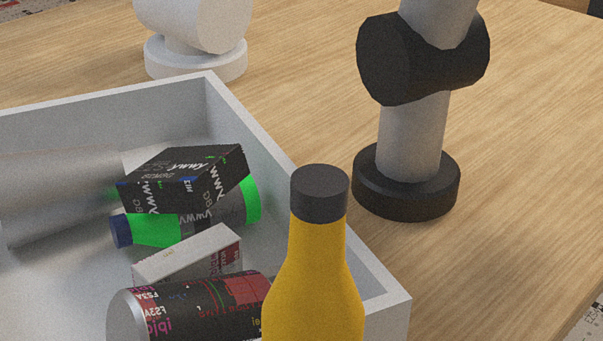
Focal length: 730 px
- the box at (183, 179) depth estimate: 22.7 in
- lens-to-spot at pixel (72, 330) distance: 22.9 in
- line length the spot at pixel (83, 213) to the spot at pixel (332, 189): 14.2 in
- measured distance the box at (183, 179) to the spot at pixel (68, 217): 5.4 in
- the spot at pixel (68, 217) z distance from camera: 25.4 in
- larger camera distance the spot at pixel (531, 180) or the spot at pixel (494, 46): the spot at pixel (494, 46)
- true distance the spot at pixel (72, 330) to the spot at pixel (494, 46): 29.2 in
